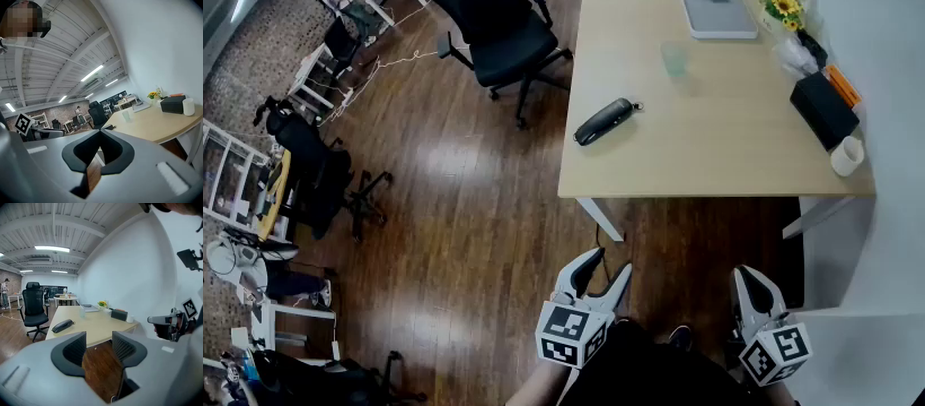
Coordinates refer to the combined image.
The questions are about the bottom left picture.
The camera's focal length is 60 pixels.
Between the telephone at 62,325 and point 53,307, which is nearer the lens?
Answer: telephone at 62,325
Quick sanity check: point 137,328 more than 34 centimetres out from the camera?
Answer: Yes.
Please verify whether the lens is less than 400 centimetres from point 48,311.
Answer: Yes.
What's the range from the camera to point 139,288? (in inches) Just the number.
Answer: 28.6
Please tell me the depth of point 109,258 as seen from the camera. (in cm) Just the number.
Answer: 123.0
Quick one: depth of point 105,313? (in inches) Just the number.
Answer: 37.9
